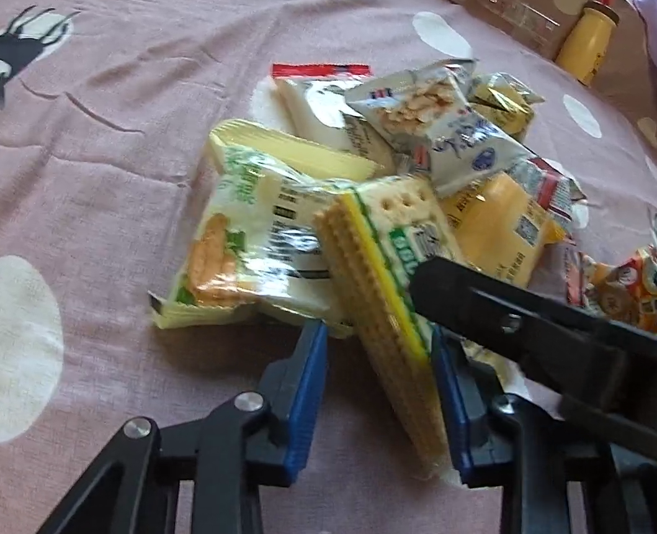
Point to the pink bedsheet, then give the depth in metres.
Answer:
[107, 171], 0.143 metres

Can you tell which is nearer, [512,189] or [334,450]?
[334,450]

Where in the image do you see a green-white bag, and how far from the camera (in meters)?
(243,252), 0.133 meters

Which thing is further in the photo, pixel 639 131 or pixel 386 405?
pixel 639 131

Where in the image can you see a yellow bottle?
(587, 44)

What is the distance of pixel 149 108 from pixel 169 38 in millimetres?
60

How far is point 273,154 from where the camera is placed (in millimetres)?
151

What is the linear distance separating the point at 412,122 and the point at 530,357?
12.3cm

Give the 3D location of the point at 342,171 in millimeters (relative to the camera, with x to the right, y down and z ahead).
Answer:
(6, -41, 163)

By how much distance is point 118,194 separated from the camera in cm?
14.2

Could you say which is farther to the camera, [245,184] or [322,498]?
[245,184]

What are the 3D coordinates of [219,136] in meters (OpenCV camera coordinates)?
(-0.048, -0.054, 0.151)

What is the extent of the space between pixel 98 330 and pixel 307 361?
8.1 centimetres

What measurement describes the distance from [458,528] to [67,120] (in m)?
0.249

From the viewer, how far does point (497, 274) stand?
0.160 meters

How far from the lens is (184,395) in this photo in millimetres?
121

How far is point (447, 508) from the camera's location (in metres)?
0.126

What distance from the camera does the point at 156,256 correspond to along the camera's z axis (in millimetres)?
139

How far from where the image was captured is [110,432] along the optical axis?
10.5 centimetres

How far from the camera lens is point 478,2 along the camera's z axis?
39.0 cm
